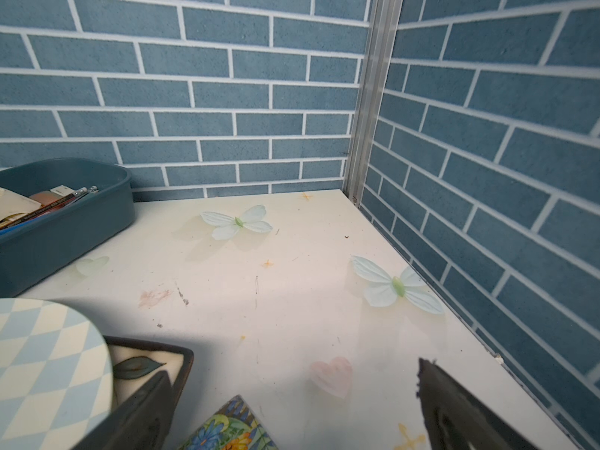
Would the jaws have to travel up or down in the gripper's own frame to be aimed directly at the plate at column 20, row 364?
down
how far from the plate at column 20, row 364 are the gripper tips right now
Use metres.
about 0.209 m
